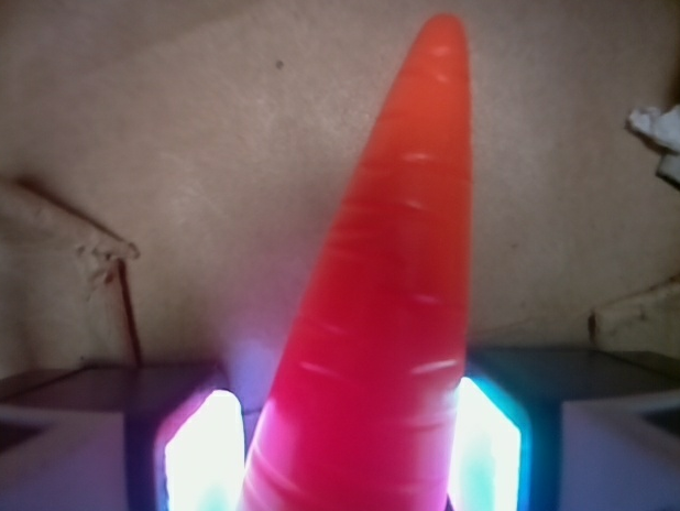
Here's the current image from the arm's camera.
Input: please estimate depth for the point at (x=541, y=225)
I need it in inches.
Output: 3.1 in
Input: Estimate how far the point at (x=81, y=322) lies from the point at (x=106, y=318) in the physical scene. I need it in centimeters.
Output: 0.6 cm
